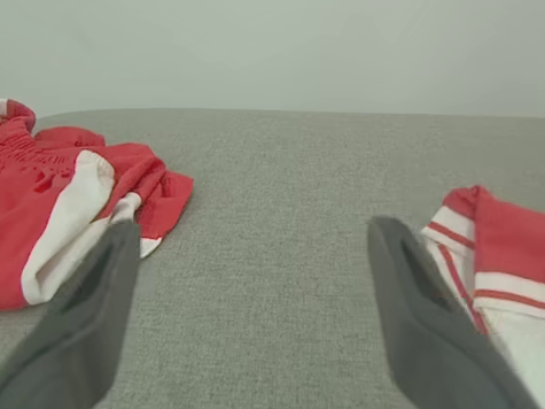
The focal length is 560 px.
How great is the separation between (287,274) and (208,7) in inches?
16.58

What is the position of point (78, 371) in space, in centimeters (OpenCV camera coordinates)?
(-2.8, 2.4, 7.9)

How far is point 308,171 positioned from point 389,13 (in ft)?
1.01

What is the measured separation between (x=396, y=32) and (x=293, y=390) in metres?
0.48

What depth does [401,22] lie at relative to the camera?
60.7cm

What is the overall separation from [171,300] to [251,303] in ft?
0.13

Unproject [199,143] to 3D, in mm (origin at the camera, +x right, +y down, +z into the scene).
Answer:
(-57, -47, 429)

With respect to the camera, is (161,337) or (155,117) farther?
(155,117)

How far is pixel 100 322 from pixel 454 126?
407 mm

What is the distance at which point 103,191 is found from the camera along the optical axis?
12.06 inches

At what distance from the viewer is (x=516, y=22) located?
59.7cm

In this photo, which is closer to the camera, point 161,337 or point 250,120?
point 161,337

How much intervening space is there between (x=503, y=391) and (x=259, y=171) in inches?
12.18

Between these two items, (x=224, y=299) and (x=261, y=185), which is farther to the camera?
(x=261, y=185)

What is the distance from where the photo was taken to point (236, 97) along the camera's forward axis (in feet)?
2.16

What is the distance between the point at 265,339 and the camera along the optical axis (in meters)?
0.25

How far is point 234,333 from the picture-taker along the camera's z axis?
253mm

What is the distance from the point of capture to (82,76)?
66.2 centimetres

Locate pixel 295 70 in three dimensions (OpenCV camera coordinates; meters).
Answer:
(0.026, -0.152, 0.640)

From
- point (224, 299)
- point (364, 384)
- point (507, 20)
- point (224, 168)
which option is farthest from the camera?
point (507, 20)

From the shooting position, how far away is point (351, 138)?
1.390 ft

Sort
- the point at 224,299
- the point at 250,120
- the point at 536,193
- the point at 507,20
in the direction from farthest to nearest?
the point at 507,20 > the point at 250,120 > the point at 536,193 > the point at 224,299

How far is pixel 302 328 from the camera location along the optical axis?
0.26m
